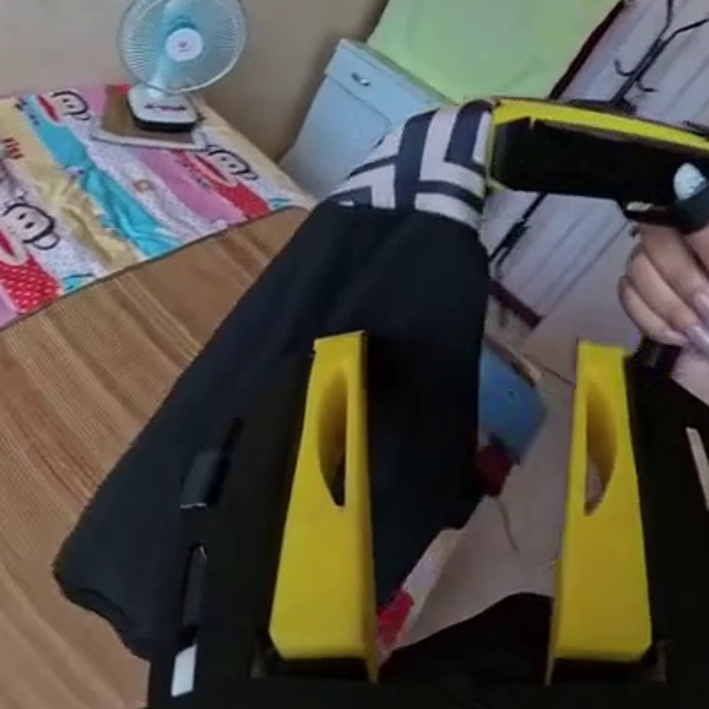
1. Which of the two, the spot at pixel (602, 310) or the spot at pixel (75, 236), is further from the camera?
spot at pixel (602, 310)
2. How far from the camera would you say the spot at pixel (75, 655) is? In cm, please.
54.8
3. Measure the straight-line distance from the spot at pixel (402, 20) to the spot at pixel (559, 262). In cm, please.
167.9
